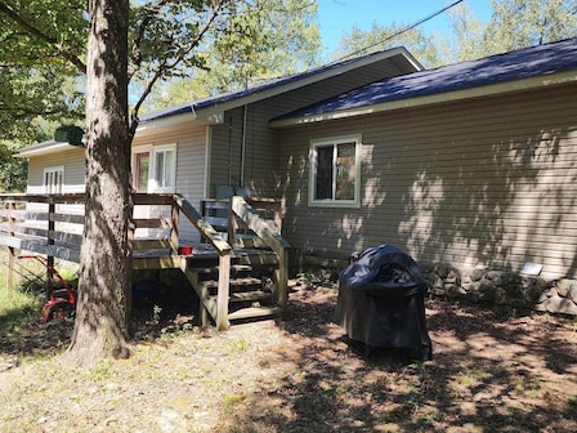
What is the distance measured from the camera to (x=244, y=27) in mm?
9116

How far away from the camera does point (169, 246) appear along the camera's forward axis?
654cm

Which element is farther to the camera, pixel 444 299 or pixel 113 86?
pixel 444 299

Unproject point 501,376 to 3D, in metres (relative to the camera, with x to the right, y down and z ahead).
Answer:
(1.96, 1.47, 4.75)

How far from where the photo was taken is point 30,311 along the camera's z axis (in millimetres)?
7953

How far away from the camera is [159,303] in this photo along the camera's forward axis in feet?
26.5

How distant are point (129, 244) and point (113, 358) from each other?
1.18 m

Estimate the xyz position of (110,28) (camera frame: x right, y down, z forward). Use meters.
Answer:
(-1.88, -1.98, 5.02)

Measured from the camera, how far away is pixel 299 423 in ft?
12.7

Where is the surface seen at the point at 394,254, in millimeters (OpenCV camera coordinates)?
(1074, 377, 5097)

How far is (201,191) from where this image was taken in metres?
10.4

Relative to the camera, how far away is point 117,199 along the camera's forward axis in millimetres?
5115

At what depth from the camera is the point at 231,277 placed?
7356 millimetres

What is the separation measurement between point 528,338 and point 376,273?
2.40 m

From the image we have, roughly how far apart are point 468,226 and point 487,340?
232 cm

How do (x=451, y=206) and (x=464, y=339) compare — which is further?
(x=451, y=206)

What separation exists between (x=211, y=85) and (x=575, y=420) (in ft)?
91.4

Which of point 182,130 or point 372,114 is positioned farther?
point 182,130

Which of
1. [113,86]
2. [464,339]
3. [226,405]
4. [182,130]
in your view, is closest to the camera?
[226,405]

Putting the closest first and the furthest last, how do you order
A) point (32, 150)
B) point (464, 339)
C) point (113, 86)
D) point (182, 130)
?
point (113, 86) → point (464, 339) → point (182, 130) → point (32, 150)

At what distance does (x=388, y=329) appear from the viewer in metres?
4.93

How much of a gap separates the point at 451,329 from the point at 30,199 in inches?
302

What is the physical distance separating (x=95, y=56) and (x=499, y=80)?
548 cm
